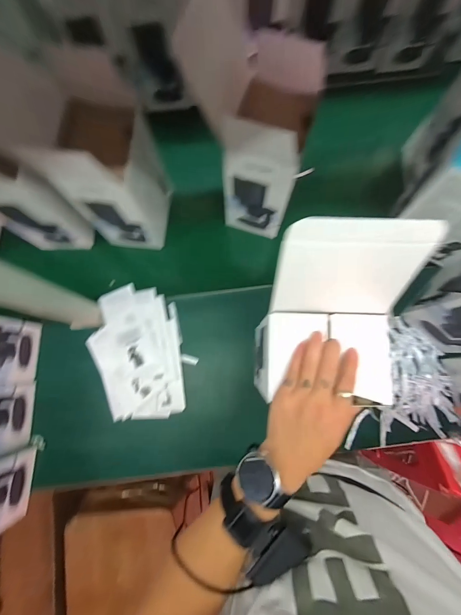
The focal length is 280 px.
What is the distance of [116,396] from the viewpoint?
548 millimetres

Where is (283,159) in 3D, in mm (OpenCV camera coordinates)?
(73, -204, 381)

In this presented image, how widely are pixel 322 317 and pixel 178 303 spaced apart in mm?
332

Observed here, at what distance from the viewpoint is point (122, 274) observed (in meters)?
0.729

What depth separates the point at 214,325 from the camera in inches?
23.28

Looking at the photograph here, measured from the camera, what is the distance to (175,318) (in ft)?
1.924

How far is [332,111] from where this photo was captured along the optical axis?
1.094m

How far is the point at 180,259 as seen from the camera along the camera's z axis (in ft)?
2.546

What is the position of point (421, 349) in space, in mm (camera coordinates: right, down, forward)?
(396, 87, 572)

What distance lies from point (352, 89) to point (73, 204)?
3.620ft

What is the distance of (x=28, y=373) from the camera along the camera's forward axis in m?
0.548

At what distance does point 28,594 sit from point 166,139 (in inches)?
46.80

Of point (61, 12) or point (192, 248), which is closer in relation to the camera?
point (61, 12)

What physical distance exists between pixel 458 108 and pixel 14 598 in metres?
1.441

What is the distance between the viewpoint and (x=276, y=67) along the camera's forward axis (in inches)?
15.69

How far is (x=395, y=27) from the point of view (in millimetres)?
609

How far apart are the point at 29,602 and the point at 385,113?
1.834 meters

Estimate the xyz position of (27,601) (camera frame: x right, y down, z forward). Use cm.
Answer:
(-51.9, 74.9, 70.3)

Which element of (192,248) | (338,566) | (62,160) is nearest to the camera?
(338,566)

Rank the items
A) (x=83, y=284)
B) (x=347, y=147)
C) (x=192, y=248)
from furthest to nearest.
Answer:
(x=347, y=147), (x=192, y=248), (x=83, y=284)

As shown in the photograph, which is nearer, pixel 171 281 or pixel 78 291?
pixel 78 291

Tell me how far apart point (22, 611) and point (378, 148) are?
5.886 feet

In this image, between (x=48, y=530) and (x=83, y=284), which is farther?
(x=48, y=530)
